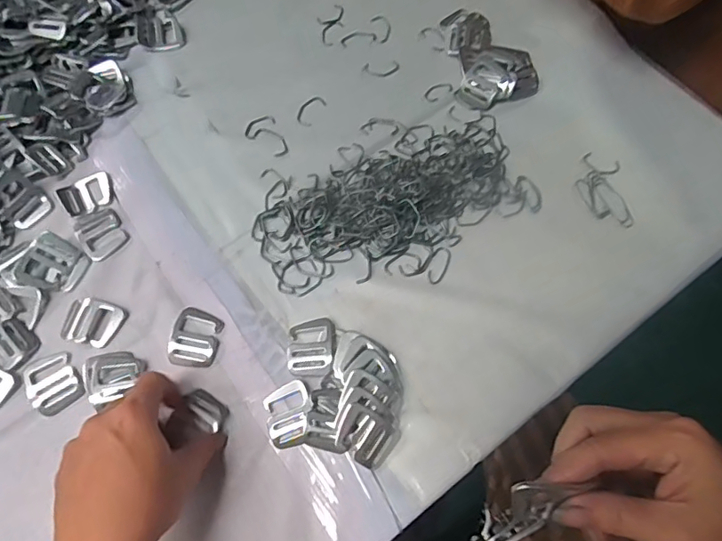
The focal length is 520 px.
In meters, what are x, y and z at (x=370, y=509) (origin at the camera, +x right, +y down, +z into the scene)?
(0.007, 0.169, 0.368)

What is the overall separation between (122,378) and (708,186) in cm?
51.0

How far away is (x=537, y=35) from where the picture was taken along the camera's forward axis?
1.683ft

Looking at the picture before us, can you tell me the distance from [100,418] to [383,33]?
0.44 meters

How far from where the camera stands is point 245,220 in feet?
1.48

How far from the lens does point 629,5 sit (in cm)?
43.4

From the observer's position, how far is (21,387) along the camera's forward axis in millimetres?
395

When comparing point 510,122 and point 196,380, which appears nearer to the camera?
point 196,380

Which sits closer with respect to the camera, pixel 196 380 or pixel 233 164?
pixel 196 380

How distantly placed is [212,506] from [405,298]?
0.689ft

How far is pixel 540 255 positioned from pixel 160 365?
1.065ft

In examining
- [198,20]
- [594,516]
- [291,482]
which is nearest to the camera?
[594,516]

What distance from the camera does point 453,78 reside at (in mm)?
502

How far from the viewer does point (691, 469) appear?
0.25 m

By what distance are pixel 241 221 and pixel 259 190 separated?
0.107 feet

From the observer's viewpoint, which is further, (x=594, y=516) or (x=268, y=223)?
(x=268, y=223)

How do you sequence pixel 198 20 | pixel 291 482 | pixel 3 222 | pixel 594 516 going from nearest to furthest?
pixel 594 516
pixel 291 482
pixel 3 222
pixel 198 20

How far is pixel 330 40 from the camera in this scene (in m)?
0.53

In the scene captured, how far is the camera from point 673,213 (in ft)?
1.46

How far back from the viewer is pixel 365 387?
0.38 m

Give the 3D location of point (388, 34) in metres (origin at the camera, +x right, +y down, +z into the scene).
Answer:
(0.028, -0.242, 0.532)

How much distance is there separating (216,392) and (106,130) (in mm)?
273

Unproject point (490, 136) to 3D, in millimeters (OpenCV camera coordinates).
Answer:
(120, -125, 483)
